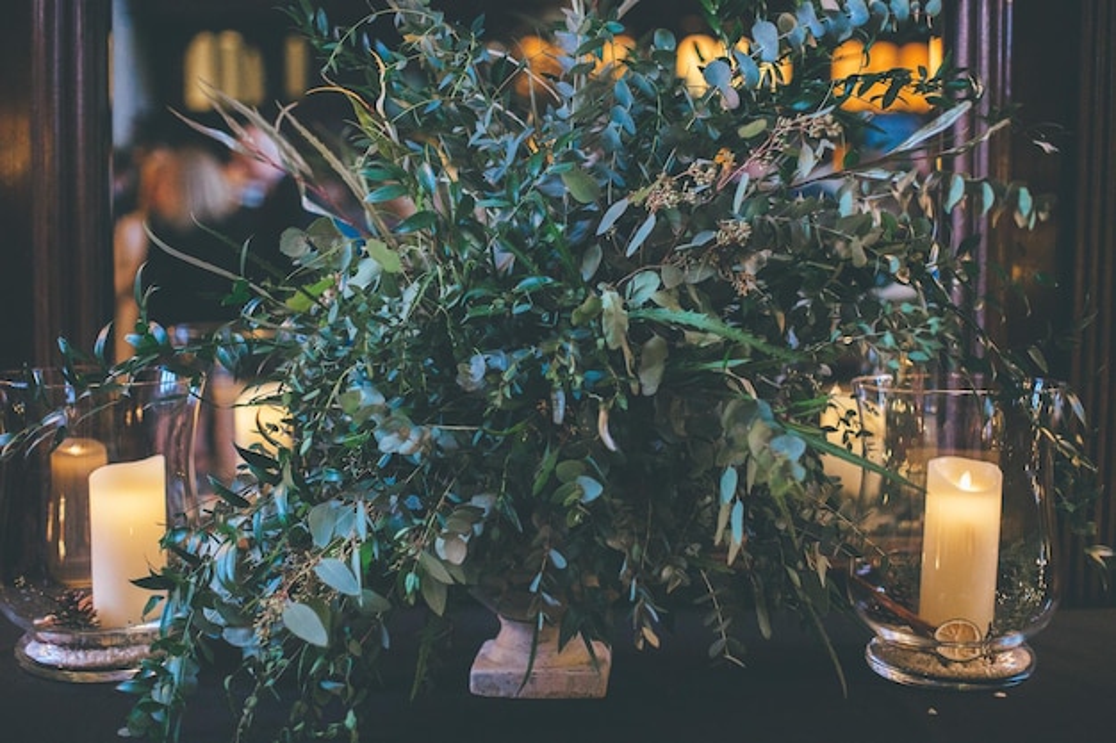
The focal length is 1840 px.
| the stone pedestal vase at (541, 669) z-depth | 1.70m |
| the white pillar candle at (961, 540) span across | 0.07m |
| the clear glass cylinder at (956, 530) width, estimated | 0.19m |
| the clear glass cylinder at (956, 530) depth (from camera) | 1.73m |
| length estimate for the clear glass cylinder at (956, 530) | 0.29m |
